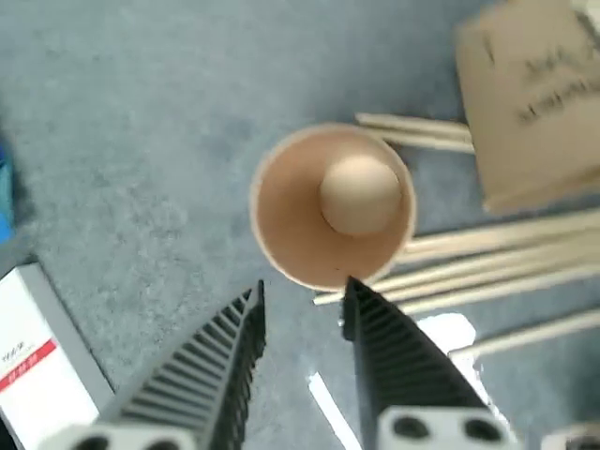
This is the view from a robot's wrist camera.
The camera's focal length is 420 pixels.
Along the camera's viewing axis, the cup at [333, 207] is 27.0 centimetres out.
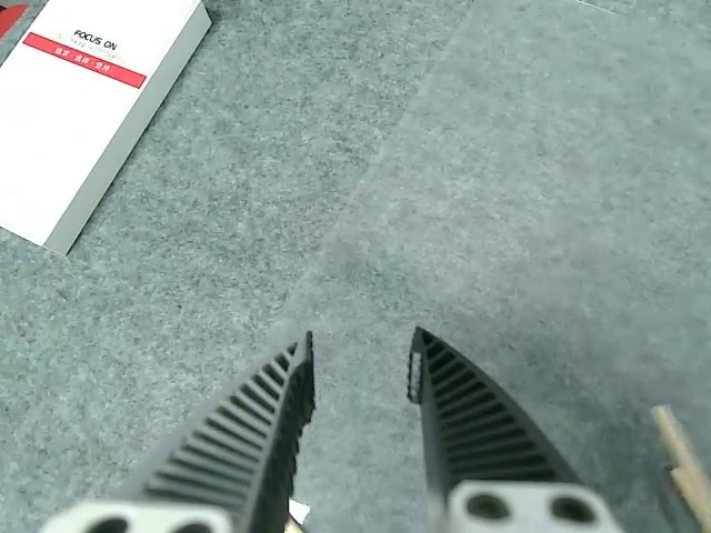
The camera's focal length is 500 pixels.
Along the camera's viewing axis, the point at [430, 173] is 29.7 centimetres out.
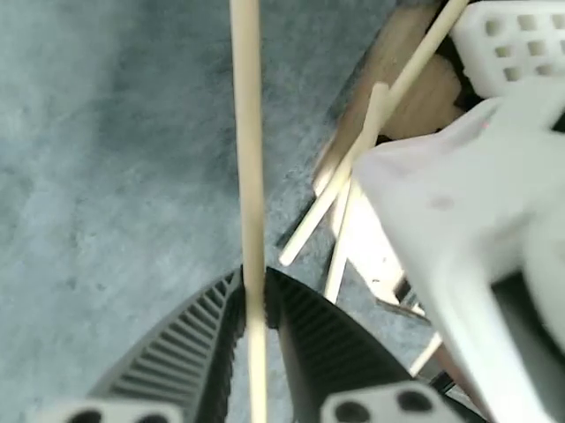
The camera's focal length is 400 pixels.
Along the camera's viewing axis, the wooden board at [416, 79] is 14.4 centimetres out.
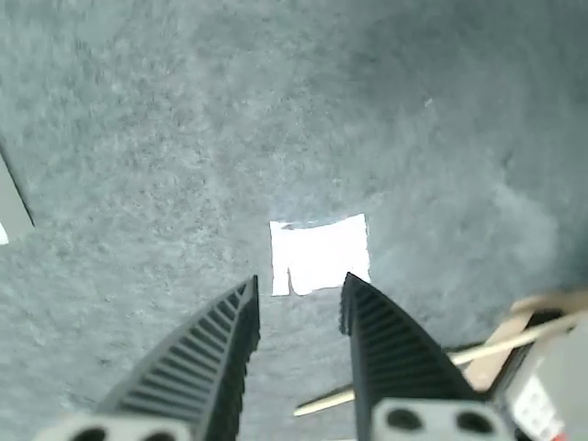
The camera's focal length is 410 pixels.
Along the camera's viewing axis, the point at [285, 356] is 26.0 centimetres out.
